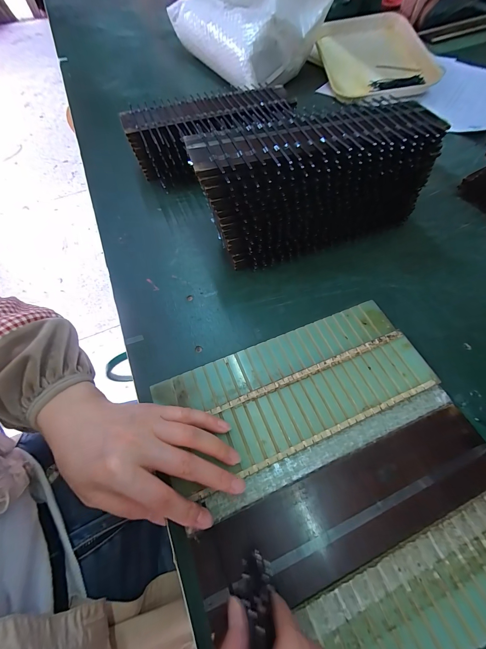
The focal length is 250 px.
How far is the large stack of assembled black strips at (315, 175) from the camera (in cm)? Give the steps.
Edge pixels: (195, 175), (447, 125)
Real size ≈ 31.1 cm
Size in the image = √((447 - 195)² + (175 - 125)²) = 257 px
Distance = focal length · real size / size in the image = 250 · 31.1 / 257 = 30.3 cm
